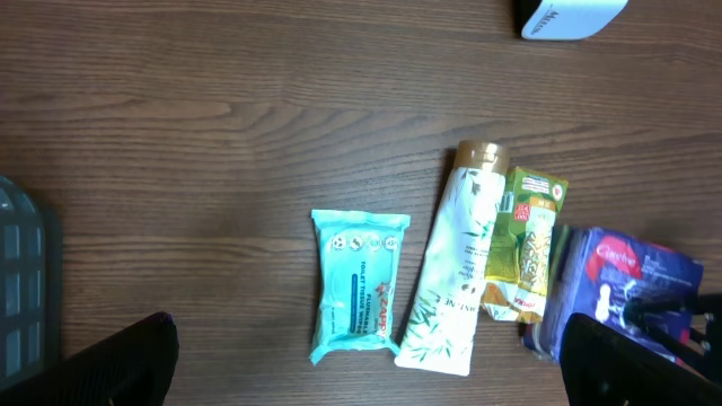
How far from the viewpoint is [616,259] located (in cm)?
31.3

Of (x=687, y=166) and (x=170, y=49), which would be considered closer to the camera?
(x=170, y=49)

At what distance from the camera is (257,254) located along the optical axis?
1.075 ft

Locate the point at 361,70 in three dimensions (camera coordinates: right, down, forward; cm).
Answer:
(-0.2, -13.0, 35.6)

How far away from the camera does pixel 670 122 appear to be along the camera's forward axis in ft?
1.322

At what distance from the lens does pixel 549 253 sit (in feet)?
1.088

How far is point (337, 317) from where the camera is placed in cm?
31.2

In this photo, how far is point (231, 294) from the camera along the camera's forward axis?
0.322 metres

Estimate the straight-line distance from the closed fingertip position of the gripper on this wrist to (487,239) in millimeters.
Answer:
243

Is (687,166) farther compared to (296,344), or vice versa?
(687,166)

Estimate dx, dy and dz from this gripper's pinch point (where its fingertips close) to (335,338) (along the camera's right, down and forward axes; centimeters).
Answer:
(-2.3, 8.0, 21.4)

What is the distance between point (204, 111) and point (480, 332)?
330mm

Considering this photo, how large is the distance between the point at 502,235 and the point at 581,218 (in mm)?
117

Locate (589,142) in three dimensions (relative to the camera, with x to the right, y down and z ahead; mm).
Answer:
(240, -65, 386)

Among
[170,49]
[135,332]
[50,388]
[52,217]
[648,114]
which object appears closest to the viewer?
[50,388]

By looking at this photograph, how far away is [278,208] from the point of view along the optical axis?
0.333 metres

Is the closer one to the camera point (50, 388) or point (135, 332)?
point (50, 388)

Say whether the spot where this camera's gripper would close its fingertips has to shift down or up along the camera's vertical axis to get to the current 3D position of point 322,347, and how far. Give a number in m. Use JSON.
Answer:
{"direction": "down", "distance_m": 0.087}

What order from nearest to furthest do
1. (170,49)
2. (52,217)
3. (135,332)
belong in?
(135,332)
(52,217)
(170,49)

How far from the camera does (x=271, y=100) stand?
1.118 feet

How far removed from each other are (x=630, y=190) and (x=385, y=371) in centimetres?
31.9

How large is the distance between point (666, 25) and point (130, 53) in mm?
565

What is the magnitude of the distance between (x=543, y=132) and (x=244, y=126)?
0.299m

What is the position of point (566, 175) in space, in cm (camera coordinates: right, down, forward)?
(21.2, -3.0, 37.9)

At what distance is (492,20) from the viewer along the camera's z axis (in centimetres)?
38.2

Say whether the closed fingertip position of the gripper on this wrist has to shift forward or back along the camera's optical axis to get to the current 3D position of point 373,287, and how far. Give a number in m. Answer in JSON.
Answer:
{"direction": "forward", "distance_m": 0.220}

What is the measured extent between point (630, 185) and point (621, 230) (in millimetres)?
50
